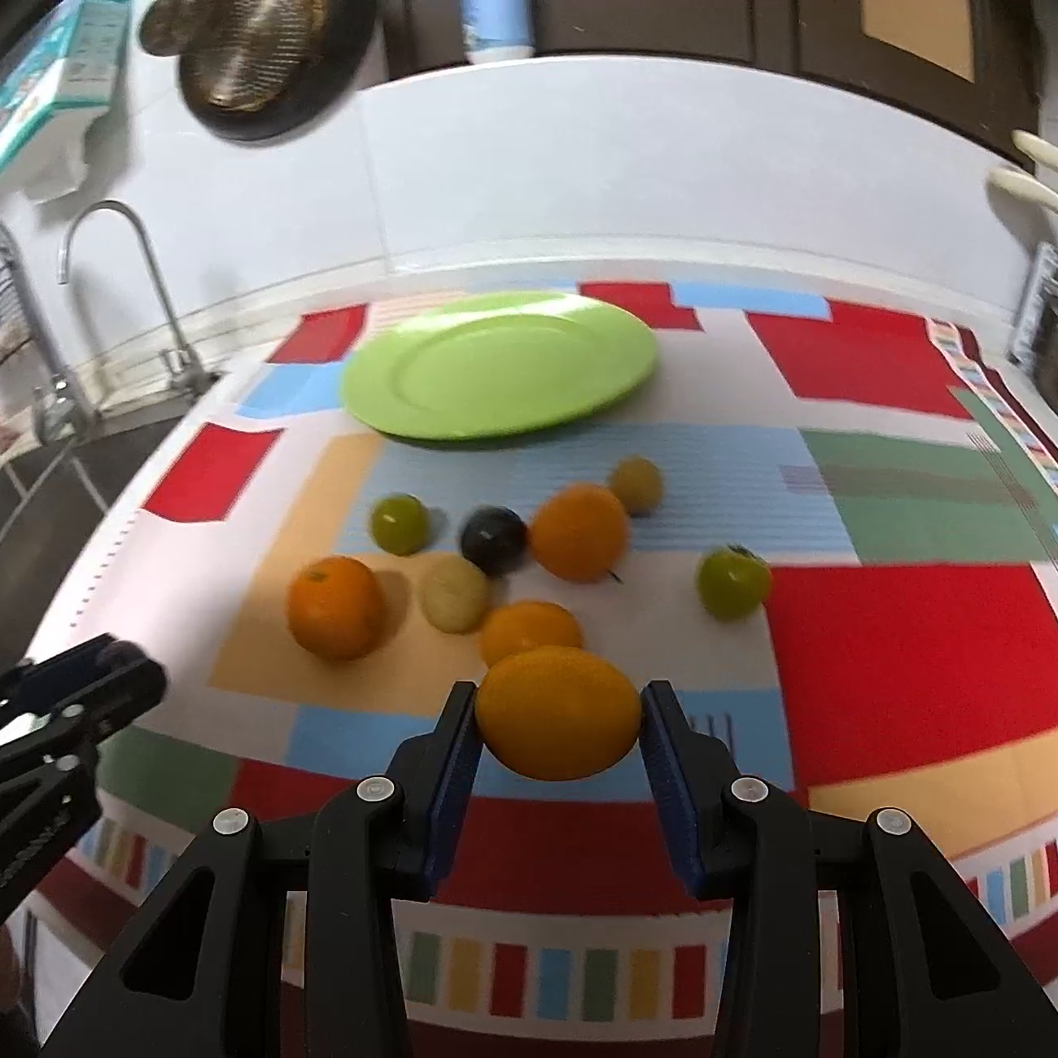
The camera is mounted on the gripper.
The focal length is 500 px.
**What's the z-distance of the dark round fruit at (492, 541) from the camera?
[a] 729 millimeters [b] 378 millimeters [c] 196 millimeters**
[c]

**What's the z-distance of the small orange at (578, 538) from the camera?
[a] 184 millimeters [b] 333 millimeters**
[a]

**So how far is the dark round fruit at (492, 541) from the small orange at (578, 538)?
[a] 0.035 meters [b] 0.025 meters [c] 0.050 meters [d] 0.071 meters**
[a]

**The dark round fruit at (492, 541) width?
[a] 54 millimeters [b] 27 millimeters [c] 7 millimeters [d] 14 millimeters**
[b]

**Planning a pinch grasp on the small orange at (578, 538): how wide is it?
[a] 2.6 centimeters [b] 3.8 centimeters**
[b]

